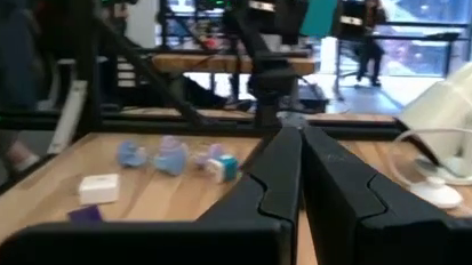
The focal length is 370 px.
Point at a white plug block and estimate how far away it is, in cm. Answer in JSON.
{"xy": [98, 190], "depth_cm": 48.4}
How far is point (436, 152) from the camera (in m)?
0.560
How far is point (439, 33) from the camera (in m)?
4.365
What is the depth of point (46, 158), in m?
0.622
